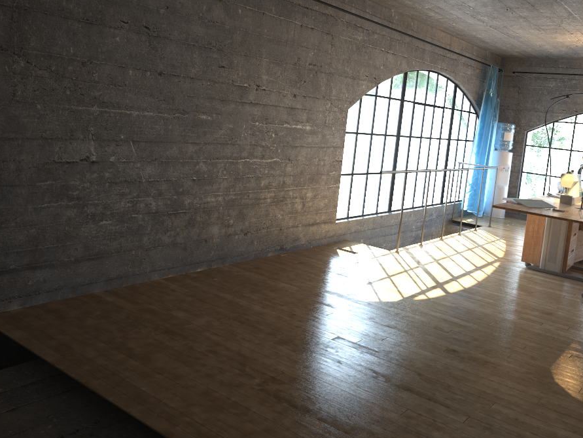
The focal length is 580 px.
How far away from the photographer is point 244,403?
2.65 metres

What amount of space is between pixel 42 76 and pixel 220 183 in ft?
5.39

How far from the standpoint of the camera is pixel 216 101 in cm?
434

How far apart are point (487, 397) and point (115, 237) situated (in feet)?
8.06

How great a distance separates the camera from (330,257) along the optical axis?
5394mm

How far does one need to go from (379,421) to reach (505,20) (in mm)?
4920

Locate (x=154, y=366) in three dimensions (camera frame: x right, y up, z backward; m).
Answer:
(-0.66, -0.71, -2.91)

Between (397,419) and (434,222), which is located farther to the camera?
(434,222)

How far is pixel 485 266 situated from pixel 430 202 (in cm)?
2166

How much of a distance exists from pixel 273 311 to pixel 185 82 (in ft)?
5.61

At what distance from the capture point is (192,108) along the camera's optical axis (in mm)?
4174

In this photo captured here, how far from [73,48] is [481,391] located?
2.95m

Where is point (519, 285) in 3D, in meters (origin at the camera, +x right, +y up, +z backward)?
(1.99, -0.58, -5.08)

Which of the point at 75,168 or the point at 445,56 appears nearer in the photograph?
the point at 75,168

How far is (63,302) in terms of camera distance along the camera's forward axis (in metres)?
3.62

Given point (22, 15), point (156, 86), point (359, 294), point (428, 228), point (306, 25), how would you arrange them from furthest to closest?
point (428, 228) > point (306, 25) > point (359, 294) > point (156, 86) > point (22, 15)

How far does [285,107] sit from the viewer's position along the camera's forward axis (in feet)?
16.4

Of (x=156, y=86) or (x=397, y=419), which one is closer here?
(x=397, y=419)

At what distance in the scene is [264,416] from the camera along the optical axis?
2.56 meters

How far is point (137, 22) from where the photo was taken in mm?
3660

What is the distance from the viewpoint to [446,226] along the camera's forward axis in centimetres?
831

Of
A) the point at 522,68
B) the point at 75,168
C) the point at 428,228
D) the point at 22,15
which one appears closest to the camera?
the point at 22,15

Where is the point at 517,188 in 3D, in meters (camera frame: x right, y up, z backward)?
(3.58, 0.47, -9.03)
